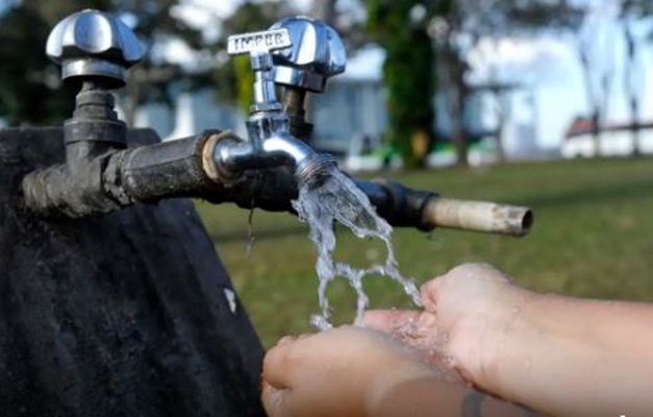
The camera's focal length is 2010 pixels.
Depth-wise, of the surface at 560,344 and the surface at 487,223, the nearer is the surface at 560,344.
The chrome tap cap at 94,47 is at a depth of 45.4 inches.
In the comparison between the surface at 175,252 and the surface at 327,358, the closer to the camera is the surface at 327,358.
The vector from the chrome tap cap at 94,47 to the surface at 327,358 has a length of 10.4 inches.
